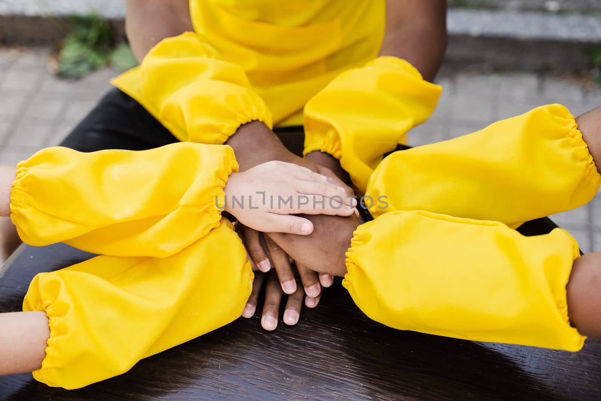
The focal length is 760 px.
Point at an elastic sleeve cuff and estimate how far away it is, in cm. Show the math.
Location: (458, 280)
Opposite edges: (348, 258), (566, 298)
Size in the image = √((566 - 348)² + (298 - 258)²) = 222 px
True size ≈ 22.0 cm
Depth = focal length · true size / size in the image = 760 · 22.0 / 222 = 75.3 cm
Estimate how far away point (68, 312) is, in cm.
76.2
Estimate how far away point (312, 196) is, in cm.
86.2
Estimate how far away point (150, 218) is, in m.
0.831
